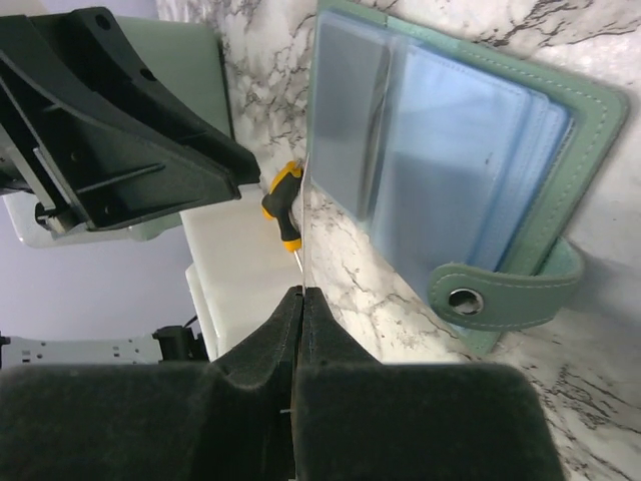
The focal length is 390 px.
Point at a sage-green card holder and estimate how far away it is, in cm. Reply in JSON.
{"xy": [459, 149], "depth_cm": 13.3}
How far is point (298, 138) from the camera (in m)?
0.275
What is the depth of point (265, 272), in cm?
31.2
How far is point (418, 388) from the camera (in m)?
0.032
